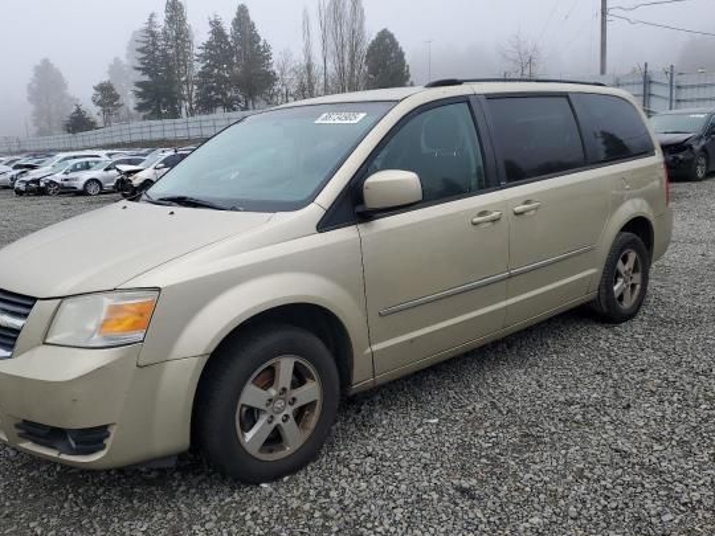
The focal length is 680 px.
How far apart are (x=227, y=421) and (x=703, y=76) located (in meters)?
32.5

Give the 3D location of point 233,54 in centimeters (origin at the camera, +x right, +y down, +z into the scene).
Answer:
(-1280, -2201, 7039)

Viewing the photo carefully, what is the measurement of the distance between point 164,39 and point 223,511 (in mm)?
78589

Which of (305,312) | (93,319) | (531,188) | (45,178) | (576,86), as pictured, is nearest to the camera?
(93,319)

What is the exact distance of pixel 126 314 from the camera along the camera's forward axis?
2.67m

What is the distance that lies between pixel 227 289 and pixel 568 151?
271 centimetres

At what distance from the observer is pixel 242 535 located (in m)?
2.73

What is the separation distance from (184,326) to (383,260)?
1075 mm

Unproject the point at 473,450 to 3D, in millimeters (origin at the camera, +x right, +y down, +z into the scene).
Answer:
(566, 893, 3351)

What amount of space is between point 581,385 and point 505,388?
457 millimetres

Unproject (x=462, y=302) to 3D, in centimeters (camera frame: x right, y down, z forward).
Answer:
(58, 19, 379)

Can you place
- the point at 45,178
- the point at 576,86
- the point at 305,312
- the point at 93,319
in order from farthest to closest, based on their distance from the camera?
the point at 45,178, the point at 576,86, the point at 305,312, the point at 93,319

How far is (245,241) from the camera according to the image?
298 cm

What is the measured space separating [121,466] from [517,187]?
265 centimetres

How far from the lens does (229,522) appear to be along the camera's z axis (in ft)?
9.24

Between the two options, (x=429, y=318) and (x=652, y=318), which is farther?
(x=652, y=318)

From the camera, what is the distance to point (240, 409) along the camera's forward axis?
115 inches

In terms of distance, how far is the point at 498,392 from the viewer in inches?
158

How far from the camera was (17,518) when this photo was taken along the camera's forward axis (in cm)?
289

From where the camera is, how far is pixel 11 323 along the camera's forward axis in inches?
111

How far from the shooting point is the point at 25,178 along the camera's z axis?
26.6 m

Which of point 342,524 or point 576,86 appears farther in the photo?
point 576,86

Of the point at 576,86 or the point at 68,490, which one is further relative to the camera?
the point at 576,86
